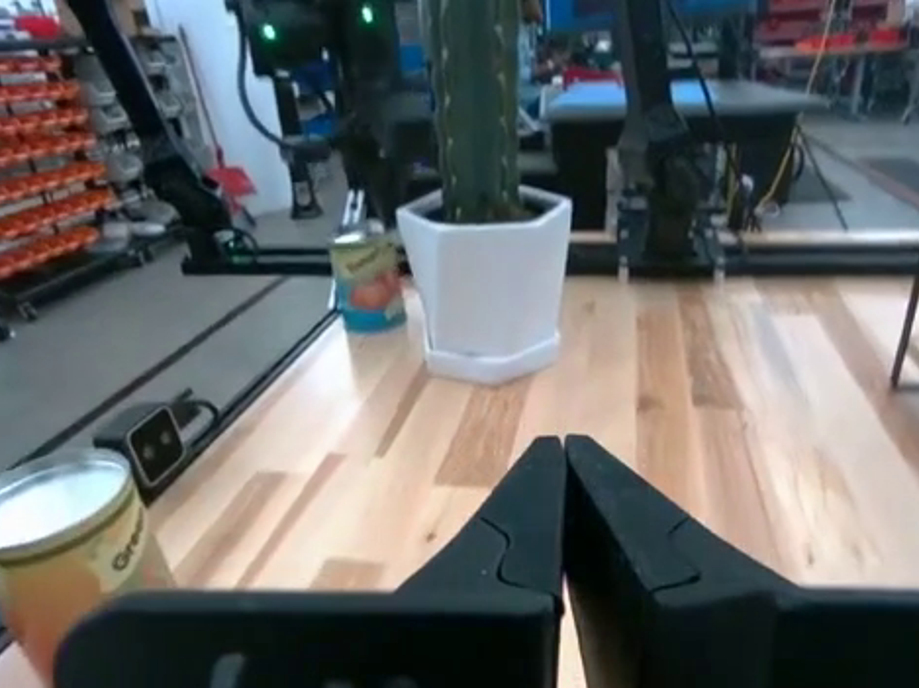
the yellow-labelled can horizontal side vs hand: left
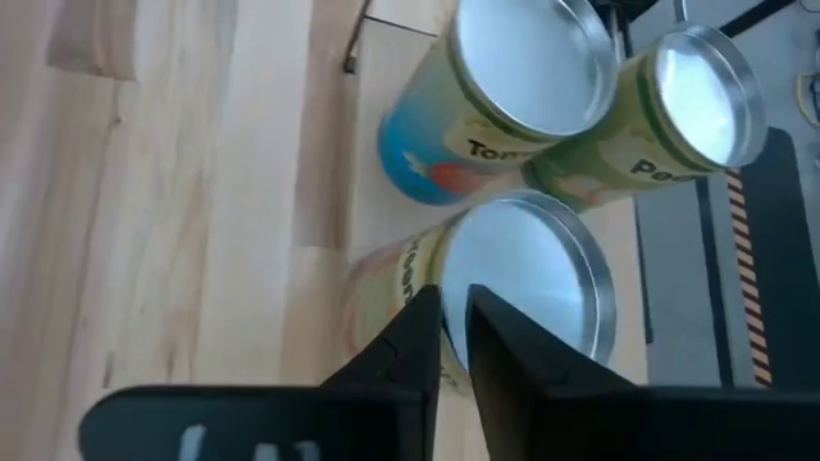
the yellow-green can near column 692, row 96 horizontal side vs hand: right
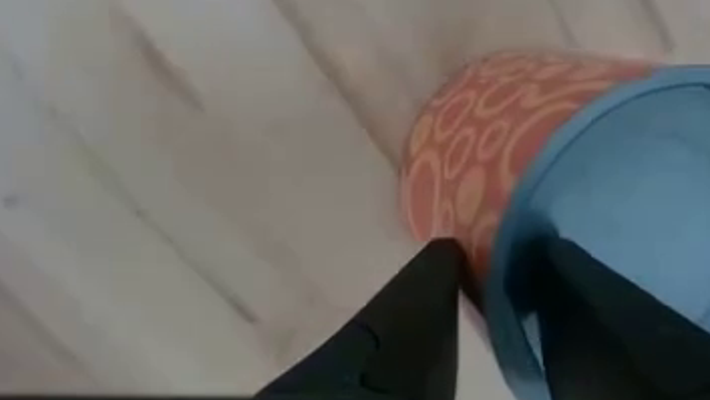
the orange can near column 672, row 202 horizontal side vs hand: right
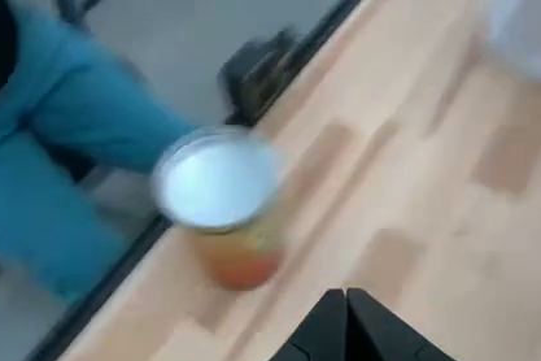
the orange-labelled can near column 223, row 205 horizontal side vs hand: left
